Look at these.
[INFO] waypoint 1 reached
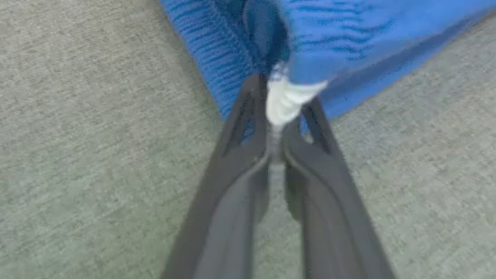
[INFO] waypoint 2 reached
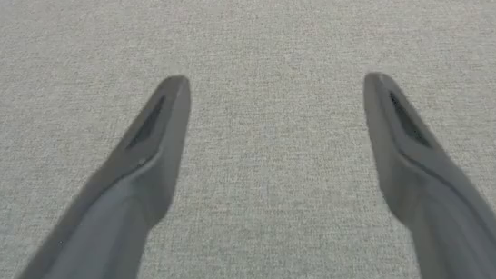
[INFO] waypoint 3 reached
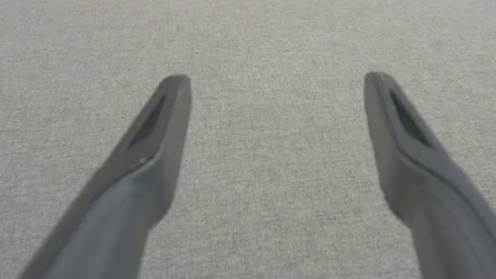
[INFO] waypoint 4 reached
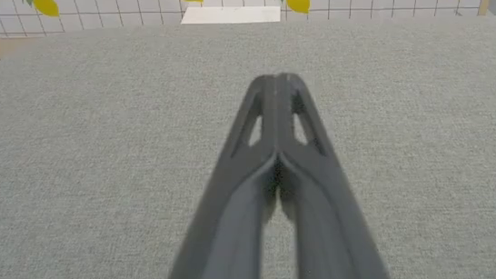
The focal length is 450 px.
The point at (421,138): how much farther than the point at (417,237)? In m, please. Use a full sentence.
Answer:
In this image, the point at (421,138) is behind the point at (417,237) by roughly 0.052 m.
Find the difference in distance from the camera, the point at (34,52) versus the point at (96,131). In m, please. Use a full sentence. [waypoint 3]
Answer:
Along the optical axis, the point at (34,52) is offset behind the point at (96,131) by 0.051 m.
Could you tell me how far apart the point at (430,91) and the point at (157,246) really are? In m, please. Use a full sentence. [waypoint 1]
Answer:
The point at (430,91) and the point at (157,246) are 0.095 m apart.
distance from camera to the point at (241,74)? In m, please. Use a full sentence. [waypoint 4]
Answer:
The camera sees the point at (241,74) at a depth of 0.391 m.
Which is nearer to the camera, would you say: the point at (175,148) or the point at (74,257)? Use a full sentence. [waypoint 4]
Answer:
Between the point at (74,257) and the point at (175,148), the nearer to the camera turns out to be the point at (74,257).
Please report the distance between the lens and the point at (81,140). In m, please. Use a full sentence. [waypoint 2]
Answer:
The point at (81,140) appears at a camera distance of 0.257 m.
